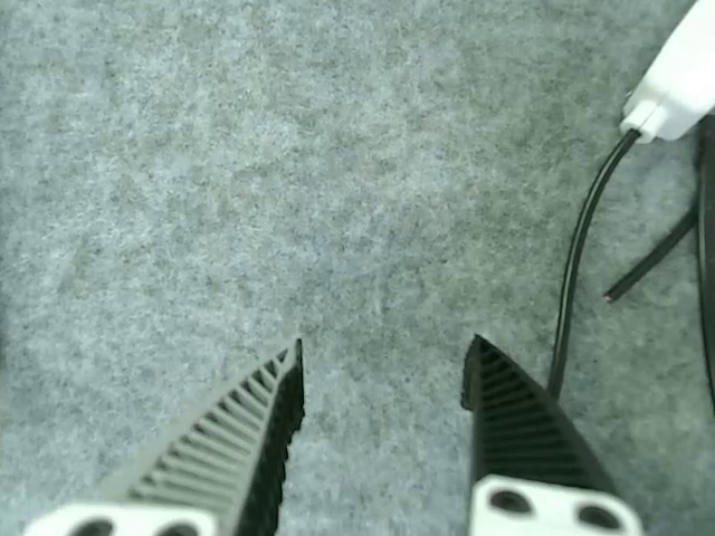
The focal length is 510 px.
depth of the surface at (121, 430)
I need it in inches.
5.8 inches
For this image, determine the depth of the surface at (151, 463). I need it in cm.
8.3 centimeters
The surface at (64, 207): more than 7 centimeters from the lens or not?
yes
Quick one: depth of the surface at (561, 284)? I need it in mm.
145 millimeters
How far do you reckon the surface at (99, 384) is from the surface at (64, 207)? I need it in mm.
54 millimeters
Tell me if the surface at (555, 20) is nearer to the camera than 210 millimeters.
yes
